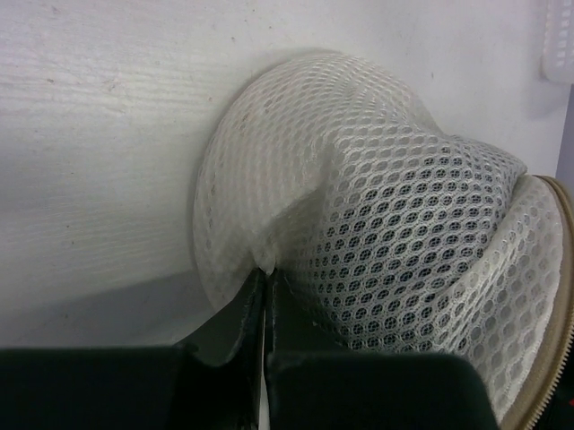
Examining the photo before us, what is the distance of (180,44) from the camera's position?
13.1cm

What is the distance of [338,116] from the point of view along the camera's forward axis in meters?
0.125

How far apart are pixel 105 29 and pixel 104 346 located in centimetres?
11.2

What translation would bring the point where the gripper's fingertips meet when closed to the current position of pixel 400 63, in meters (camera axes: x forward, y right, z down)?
(0.078, 0.078, -0.126)

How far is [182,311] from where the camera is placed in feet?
0.494

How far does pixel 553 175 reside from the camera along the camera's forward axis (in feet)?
1.831

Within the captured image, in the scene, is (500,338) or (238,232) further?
(238,232)

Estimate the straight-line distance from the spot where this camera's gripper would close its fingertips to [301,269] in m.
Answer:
0.032

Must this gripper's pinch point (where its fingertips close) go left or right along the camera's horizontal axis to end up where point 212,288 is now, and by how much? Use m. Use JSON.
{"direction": "left", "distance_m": 0.026}

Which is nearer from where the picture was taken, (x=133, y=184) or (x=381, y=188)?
(x=381, y=188)

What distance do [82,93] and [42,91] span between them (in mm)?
11

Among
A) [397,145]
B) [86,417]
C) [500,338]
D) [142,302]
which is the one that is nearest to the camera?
[86,417]

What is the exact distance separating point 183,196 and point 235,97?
0.048 m

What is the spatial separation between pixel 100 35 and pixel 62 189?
0.052 meters

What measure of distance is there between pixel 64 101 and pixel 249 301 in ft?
0.282

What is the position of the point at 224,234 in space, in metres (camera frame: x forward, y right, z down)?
(0.136, -0.027, 0.006)

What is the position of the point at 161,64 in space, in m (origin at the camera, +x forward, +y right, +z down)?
(0.128, -0.048, -0.057)

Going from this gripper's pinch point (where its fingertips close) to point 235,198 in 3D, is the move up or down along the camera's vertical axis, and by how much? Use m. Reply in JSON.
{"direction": "up", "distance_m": 0.032}

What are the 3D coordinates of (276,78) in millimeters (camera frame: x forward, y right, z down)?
(152, -7, -61)

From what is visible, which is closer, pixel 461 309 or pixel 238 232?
pixel 461 309

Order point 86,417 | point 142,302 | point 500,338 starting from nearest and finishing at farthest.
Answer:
point 86,417 → point 500,338 → point 142,302

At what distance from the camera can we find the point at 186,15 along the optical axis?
0.427ft

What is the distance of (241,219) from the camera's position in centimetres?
13.1

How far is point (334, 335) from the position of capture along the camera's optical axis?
105 mm

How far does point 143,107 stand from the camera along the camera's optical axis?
0.126m

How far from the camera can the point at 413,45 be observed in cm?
23.3
